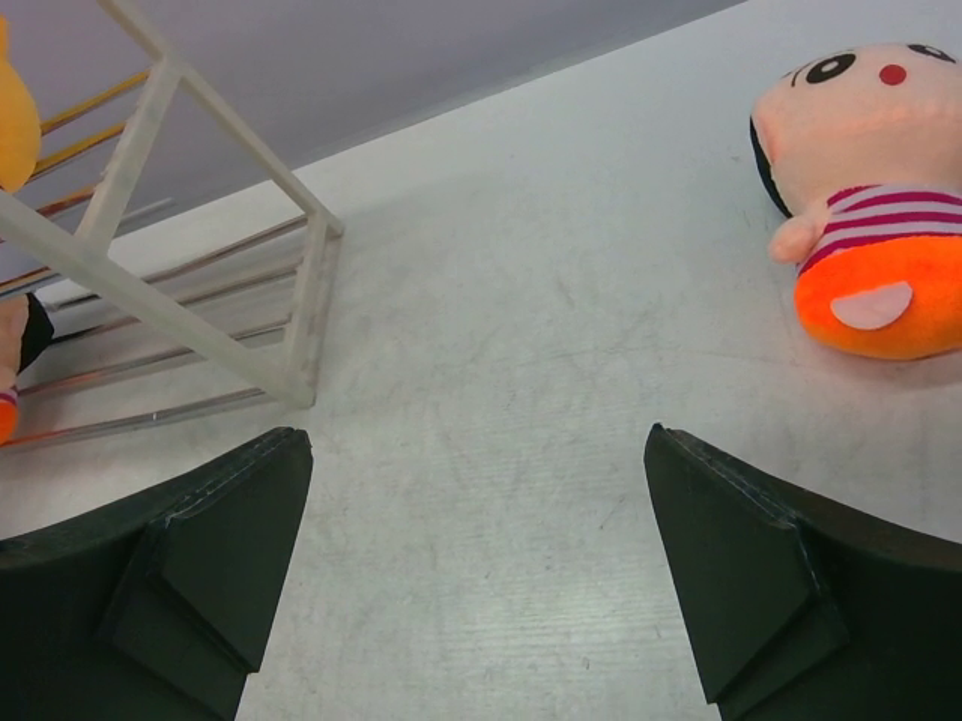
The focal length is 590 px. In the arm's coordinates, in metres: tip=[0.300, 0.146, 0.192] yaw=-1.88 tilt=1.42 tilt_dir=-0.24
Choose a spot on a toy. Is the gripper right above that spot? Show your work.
Toy: at (857, 134)
Spot straight below the gripper: (639, 571)
Gap right in the picture ≈ 0.144 m
Gap up in the picture ≈ 0.171 m
Picture right, in the arm's axes = (cos(yaw), sin(yaw)) = (cos(-1.88), sin(-1.88)) = (-0.304, -0.953)
Picture up, in the arm's axes = (-sin(yaw), cos(yaw)) = (0.953, -0.304)
Move = gap right × picture right + gap up × picture up = 0.144 × (-0.304, -0.953) + 0.171 × (0.953, -0.304) = (0.119, -0.189) m
Target = tip + move = (0.300, 0.146) + (0.119, -0.189) = (0.419, -0.043) m
Distance to move = √(0.119² + (-0.189)²) = 0.223 m
Lined up (within 0.02 m)? 0.223 ≥ 0.02, so no
